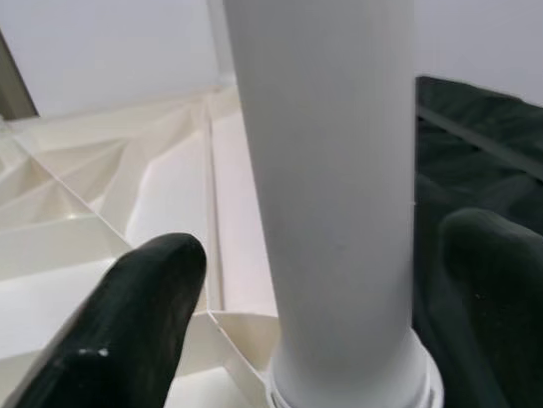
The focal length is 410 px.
- sensor-to-spot at (394,337) distance: 8.5 centimeters
- sensor-to-table leg located at (326,173) distance: 7.1 centimeters
- sensor-to-spot at (468,268) distance: 7.8 centimeters
- sensor-to-spot at (280,52) distance: 6.2 centimeters
- sensor-to-spot at (345,38) distance: 6.1 centimeters
- sensor-to-spot at (336,107) distance: 6.7 centimeters
- distance between the spot at (394,337) and the spot at (458,222): 2.8 centimeters
- the spot at (458,222) distance to camera: 8.6 centimeters
